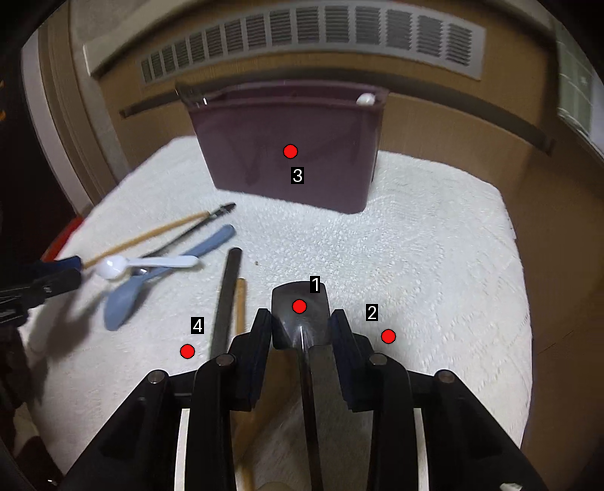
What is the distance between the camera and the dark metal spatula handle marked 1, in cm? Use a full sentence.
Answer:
In this image, the depth of the dark metal spatula handle marked 1 is roughly 12.2 centimetres.
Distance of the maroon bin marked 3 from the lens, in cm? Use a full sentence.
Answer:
The camera is separated from the maroon bin marked 3 by 18.2 centimetres.
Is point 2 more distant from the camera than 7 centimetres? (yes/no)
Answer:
Yes
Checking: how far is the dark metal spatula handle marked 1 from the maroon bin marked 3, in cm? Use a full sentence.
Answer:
The actual distance between the dark metal spatula handle marked 1 and the maroon bin marked 3 is close to 13.0 centimetres.
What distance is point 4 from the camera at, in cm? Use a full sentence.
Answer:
Point 4 lies at roughly 13.8 centimetres from the camera.
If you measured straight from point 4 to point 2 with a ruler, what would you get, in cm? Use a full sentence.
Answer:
In the real scene, point 4 and point 2 are separated by 13.7 centimetres, point to point.
